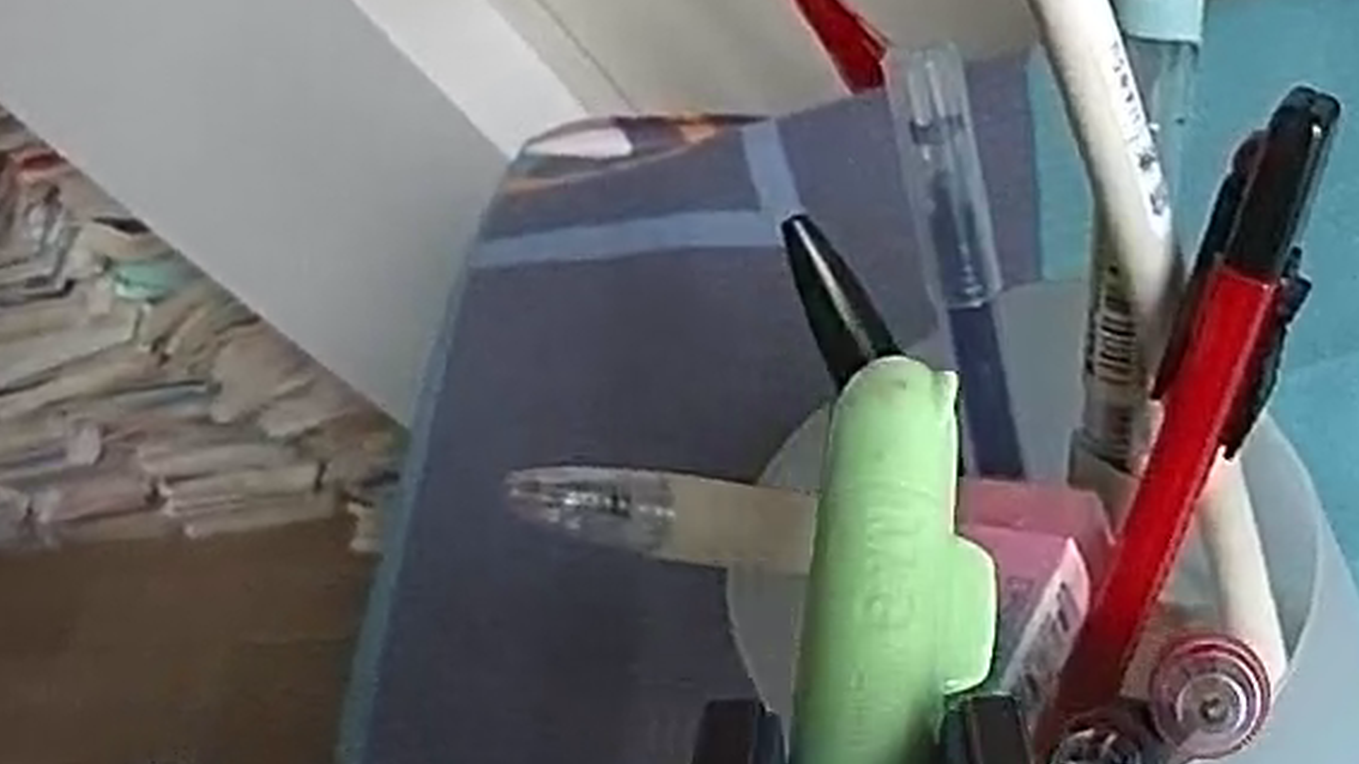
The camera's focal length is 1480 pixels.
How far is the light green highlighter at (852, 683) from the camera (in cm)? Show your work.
Real span ≈ 1.3 cm
Opposite edges: (797, 677), (949, 696)
Apparent span = √((949 − 797)² + (696 − 677)²) = 153 px
Distance from the camera = focal length × real span / apparent span = 1480 × 1.3 / 153 = 12.6 cm
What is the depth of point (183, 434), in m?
1.118
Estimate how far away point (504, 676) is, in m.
0.319
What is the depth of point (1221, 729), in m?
0.144
